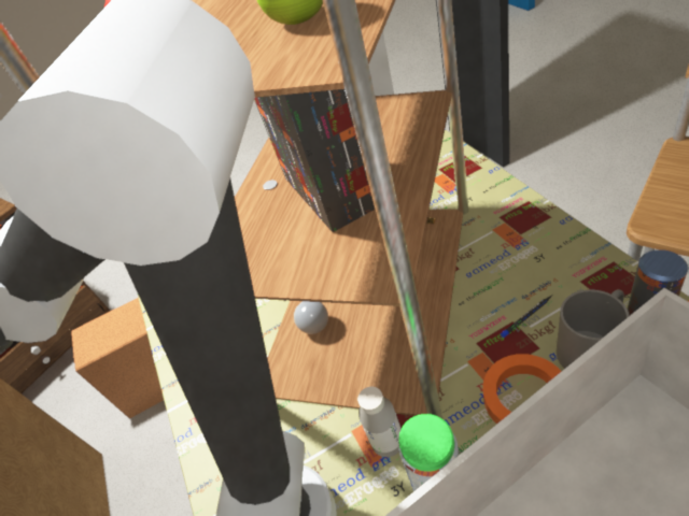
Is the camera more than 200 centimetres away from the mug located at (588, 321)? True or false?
False.

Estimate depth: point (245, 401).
38.4 centimetres or so.

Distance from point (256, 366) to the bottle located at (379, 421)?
approx 29.8 centimetres

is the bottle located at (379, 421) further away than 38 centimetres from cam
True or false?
True.

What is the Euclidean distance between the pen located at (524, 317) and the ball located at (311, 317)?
Best guess: 32.6 centimetres.

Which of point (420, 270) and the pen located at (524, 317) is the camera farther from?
Point (420, 270), by depth.

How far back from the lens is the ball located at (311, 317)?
Depth: 81.2 centimetres.

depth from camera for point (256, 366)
It's 37.2 centimetres away.

